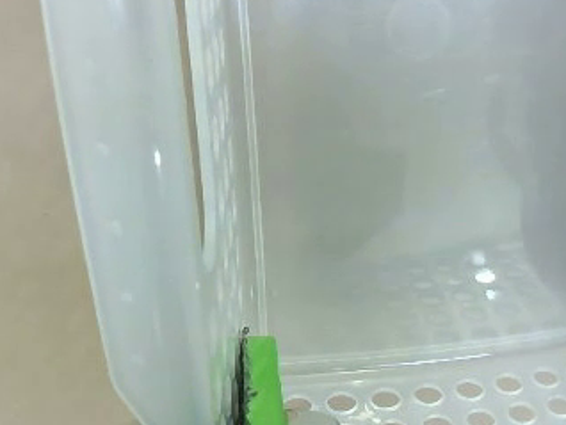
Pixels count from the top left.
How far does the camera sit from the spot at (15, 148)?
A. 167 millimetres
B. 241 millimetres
A.
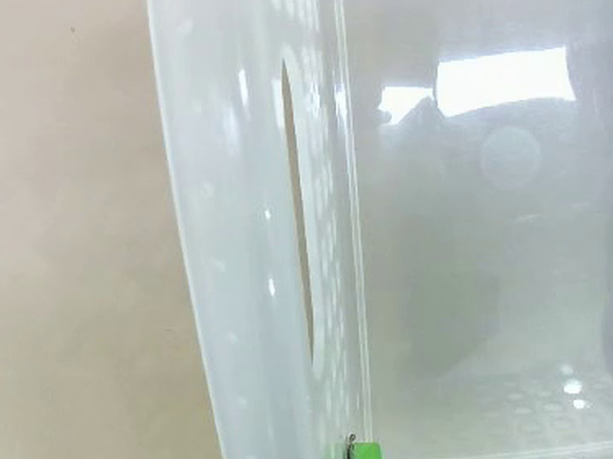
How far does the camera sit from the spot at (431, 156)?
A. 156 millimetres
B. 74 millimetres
A.
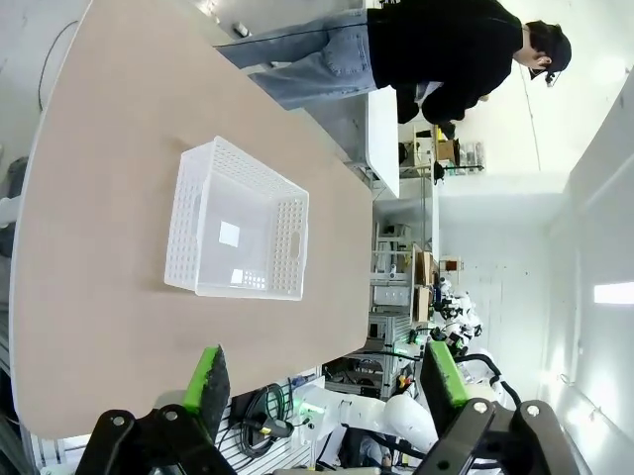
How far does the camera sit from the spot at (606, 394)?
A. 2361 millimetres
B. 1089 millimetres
A.
